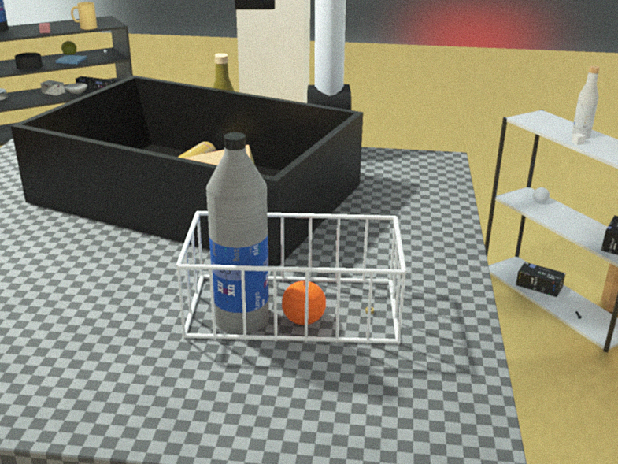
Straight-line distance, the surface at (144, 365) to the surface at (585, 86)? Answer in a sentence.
My estimate is 6 ft.

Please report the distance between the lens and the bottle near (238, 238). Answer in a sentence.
It's roughly 3 ft from the lens.

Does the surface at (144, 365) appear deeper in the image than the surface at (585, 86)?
No

